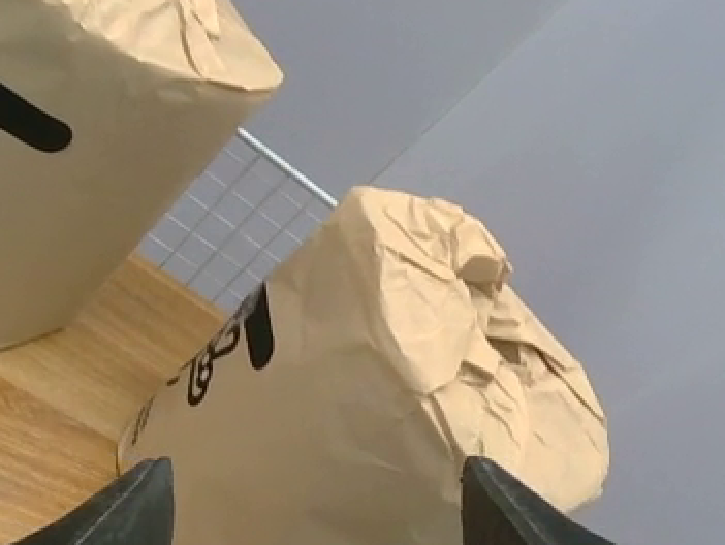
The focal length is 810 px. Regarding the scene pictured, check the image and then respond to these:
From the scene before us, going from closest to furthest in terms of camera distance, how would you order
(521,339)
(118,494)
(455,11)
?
1. (118,494)
2. (521,339)
3. (455,11)

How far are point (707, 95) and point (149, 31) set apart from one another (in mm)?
334

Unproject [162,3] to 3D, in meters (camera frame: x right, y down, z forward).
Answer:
(-0.047, -0.063, 0.197)

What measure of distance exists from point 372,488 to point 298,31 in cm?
36.2

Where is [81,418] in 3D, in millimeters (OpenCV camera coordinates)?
(-88, 46, 248)

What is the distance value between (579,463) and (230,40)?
143mm

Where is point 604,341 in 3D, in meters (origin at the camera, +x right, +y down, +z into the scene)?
(0.130, 0.038, 0.442)

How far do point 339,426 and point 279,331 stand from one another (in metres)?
0.033

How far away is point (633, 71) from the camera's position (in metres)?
0.465

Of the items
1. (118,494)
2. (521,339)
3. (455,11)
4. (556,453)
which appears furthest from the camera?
(455,11)

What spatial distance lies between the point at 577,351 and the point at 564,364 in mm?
214

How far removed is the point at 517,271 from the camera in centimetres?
49.1

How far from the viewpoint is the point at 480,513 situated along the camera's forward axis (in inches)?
5.00

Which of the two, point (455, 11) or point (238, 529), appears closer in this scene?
point (238, 529)

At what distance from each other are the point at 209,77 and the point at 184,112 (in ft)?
0.034

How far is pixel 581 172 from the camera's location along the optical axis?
47.5cm

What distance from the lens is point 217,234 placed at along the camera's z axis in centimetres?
32.2

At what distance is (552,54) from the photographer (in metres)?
0.502

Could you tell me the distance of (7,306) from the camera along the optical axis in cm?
22.4

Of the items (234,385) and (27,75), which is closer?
(27,75)

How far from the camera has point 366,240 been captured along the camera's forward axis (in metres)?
0.199

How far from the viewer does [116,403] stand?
26.3 cm

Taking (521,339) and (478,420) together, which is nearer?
(478,420)
